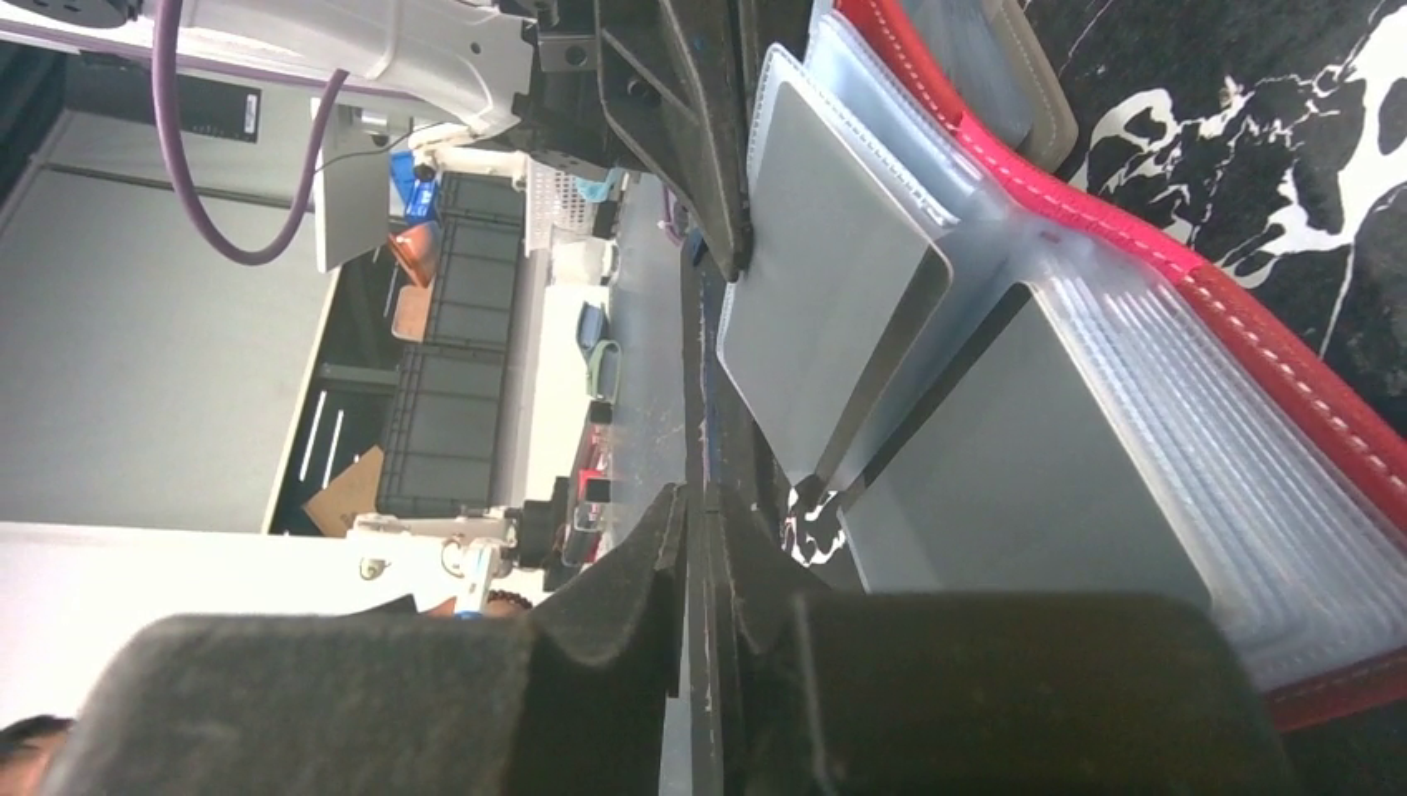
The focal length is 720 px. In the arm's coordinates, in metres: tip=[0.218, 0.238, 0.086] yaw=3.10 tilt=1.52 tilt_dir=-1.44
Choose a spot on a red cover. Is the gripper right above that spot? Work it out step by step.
Red cover: pixel (1361, 443)
Spot straight below the gripper: (904, 519)
Offset right in the image ~ 0.080 m
Offset up in the image ~ -0.018 m (measured parallel to the ground, though from here the point appears above the landing spot)
Image right, in the arm's axes = (cos(yaw), sin(yaw)) = (cos(3.10), sin(3.10)) = (-0.999, 0.042)
Image up, in the arm's axes = (-sin(yaw), cos(yaw)) = (-0.042, -0.999)
Move = offset right * image right + offset up * image up = 0.080 * (-0.999, 0.042) + (-0.018) * (-0.042, -0.999) = (-0.079, 0.021) m
Target = tip + move = (0.218, 0.238) + (-0.079, 0.021) = (0.139, 0.259) m
Distance to move = sqrt((-0.079)**2 + 0.021**2) = 0.082 m
Lined up (within 0.02 m)? 0.082 >= 0.02, so no
